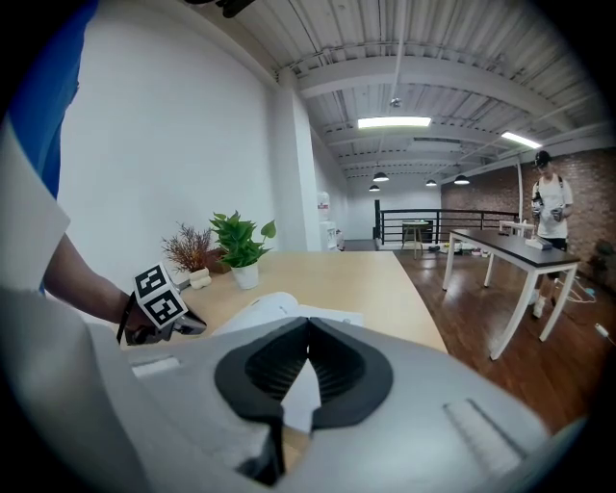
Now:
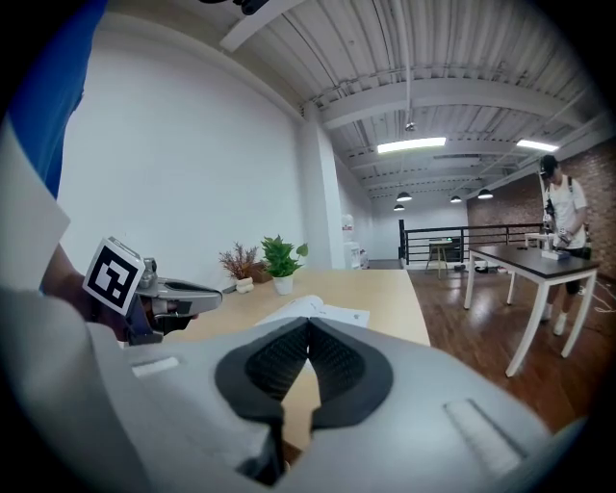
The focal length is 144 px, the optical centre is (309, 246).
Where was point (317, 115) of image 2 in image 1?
[293, 82]
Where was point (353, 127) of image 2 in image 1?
[333, 99]
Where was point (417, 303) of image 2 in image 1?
[418, 296]
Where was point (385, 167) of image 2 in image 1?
[363, 145]
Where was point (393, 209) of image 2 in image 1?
[368, 189]
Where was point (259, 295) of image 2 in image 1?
[217, 290]
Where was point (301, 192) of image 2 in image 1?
[272, 164]
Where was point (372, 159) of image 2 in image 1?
[351, 135]
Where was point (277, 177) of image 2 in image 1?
[242, 145]
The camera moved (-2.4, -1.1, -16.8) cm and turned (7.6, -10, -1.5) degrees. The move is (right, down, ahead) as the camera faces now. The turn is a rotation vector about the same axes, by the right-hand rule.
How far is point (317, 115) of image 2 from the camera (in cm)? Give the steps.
Match in image 1: (293, 82)
Lens distortion: too large to triangulate
Estimated depth ~ 162.0 cm
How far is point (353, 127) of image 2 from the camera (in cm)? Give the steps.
Match in image 1: (333, 99)
Lens distortion: too large to triangulate
Estimated depth ~ 222.8 cm
